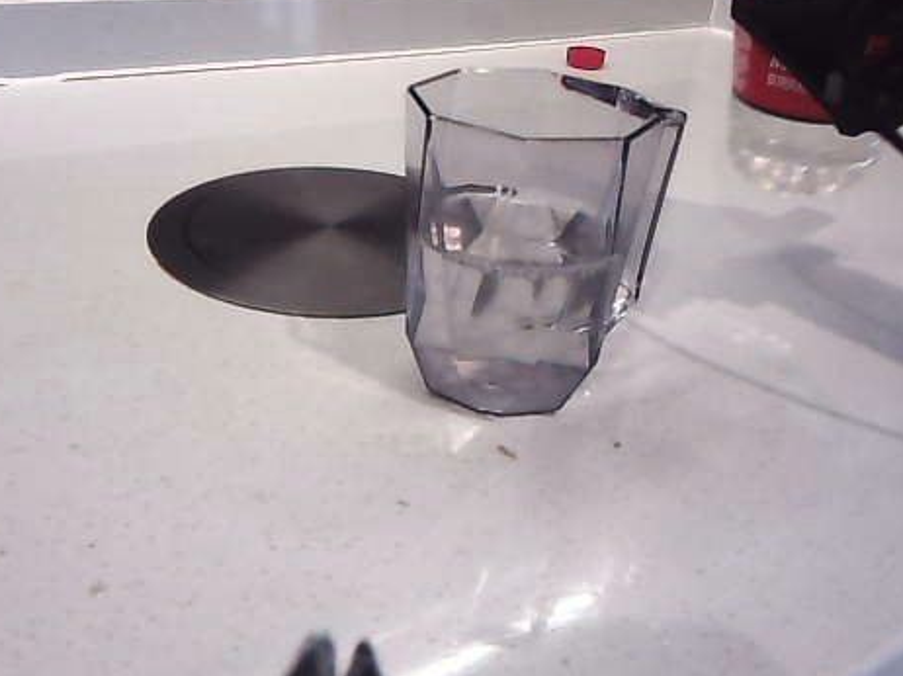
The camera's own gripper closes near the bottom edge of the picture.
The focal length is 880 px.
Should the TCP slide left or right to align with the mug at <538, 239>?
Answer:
From the hand's current position, the mug at <538, 239> is to the right.
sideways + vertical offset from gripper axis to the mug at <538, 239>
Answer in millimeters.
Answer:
In the gripper's own frame, pointing the fingers straight at the mug at <538, 239> calls for a shift of 41 millimeters to the right and 31 millimeters down.
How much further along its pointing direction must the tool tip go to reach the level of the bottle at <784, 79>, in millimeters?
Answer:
To be level with the bottle at <784, 79>, the gripper must still advance 307 millimeters.
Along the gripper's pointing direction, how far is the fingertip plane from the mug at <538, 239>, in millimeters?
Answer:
Along where the gripper points, the separation between its tips and the mug at <538, 239> is 184 millimeters.
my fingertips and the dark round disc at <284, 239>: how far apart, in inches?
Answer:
Distance from the claw tips to the dark round disc at <284, 239> is estimated at 13.1 inches.
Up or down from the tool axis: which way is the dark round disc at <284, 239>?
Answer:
For pointing at the dark round disc at <284, 239>, the required vertical shift in the gripper's own frame is down.
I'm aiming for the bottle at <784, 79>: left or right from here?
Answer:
The bottle at <784, 79> lies to the gripper's right.
